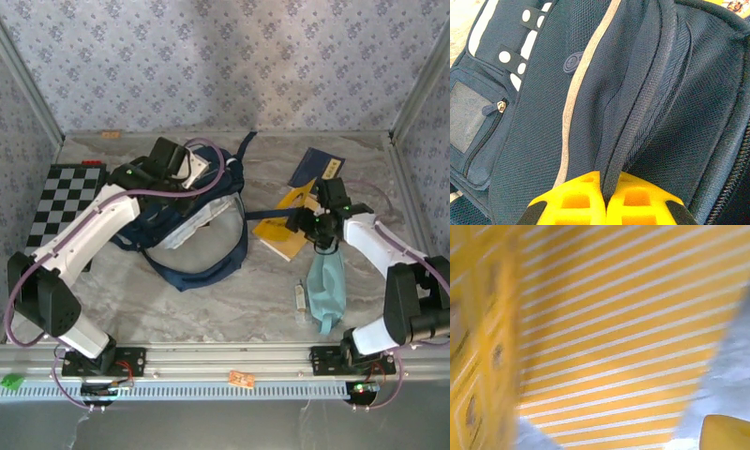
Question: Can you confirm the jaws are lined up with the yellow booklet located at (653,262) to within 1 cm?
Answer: No

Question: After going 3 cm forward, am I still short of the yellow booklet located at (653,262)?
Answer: Yes

